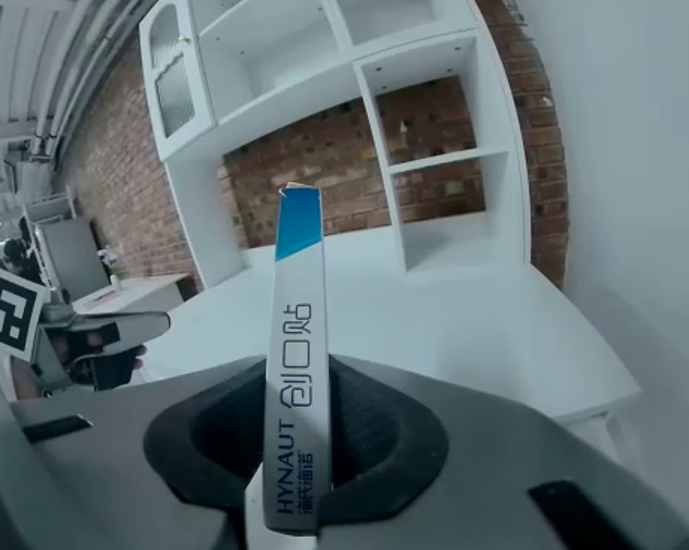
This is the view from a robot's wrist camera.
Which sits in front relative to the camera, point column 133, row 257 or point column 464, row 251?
point column 464, row 251
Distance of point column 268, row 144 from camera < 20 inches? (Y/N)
N
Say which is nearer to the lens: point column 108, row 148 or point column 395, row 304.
point column 395, row 304
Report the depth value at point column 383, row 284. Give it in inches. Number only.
20.8
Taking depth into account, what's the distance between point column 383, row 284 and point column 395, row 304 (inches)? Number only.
3.7
